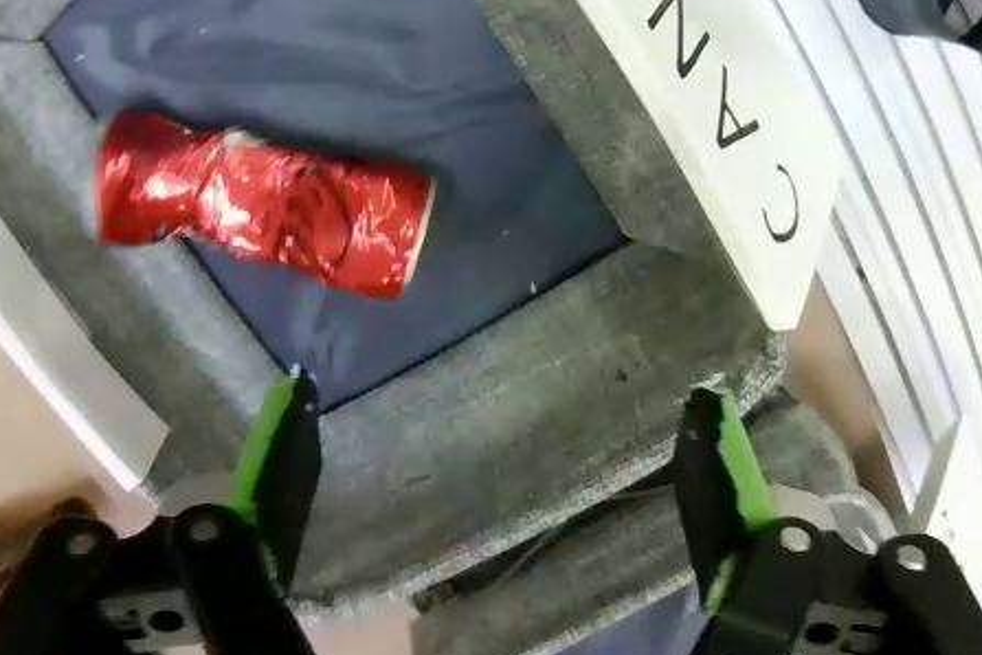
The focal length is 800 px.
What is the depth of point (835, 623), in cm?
8.8
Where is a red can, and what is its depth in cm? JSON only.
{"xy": [266, 203], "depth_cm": 28.2}
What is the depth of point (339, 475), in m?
0.342
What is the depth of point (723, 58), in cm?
23.3
